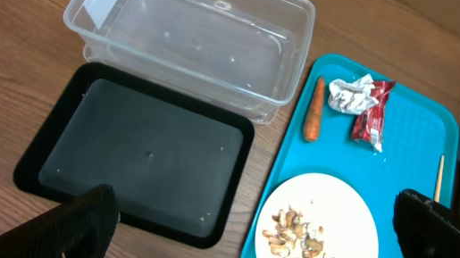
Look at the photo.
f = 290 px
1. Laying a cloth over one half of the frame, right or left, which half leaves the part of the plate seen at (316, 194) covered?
right
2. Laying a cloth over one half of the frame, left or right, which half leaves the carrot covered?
right
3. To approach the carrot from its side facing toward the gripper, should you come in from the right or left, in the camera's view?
left
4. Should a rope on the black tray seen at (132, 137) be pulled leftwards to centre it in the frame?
no
